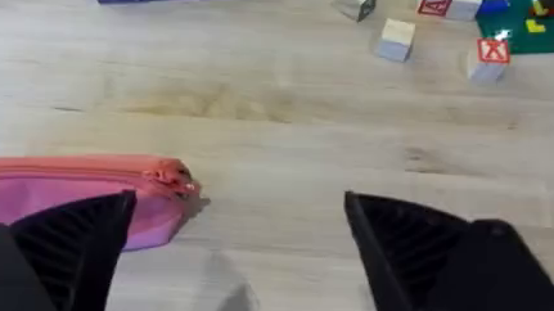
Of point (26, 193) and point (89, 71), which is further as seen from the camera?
point (89, 71)

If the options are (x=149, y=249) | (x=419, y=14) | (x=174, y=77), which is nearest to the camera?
(x=149, y=249)

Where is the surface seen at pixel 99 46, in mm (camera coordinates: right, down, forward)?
(-203, -125, 523)

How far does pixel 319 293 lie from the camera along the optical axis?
0.41m

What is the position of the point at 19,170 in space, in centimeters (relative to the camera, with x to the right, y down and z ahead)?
(-19.6, 1.1, 34.3)

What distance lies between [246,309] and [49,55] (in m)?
0.36

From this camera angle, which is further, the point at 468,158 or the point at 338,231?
the point at 468,158

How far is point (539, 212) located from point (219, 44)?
0.36 meters

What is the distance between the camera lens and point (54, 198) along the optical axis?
0.36 m

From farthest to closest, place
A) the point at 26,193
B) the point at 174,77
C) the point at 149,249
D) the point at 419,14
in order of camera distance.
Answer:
the point at 419,14 > the point at 174,77 > the point at 149,249 > the point at 26,193

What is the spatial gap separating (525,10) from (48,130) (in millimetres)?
533

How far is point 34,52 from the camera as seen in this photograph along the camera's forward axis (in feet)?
1.70

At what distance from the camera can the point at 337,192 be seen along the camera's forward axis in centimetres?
45.2

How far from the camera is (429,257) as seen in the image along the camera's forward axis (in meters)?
0.14

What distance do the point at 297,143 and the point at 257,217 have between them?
0.288ft

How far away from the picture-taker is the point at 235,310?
40.0 cm

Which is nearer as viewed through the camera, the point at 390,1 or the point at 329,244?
the point at 329,244

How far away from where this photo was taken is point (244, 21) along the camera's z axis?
54.3cm

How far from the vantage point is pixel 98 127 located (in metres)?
0.47

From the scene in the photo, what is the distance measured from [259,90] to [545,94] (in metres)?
0.29

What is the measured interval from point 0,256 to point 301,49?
44.0 cm

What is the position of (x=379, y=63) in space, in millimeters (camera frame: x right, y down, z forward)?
(109, -99, 519)

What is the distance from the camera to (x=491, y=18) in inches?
21.36
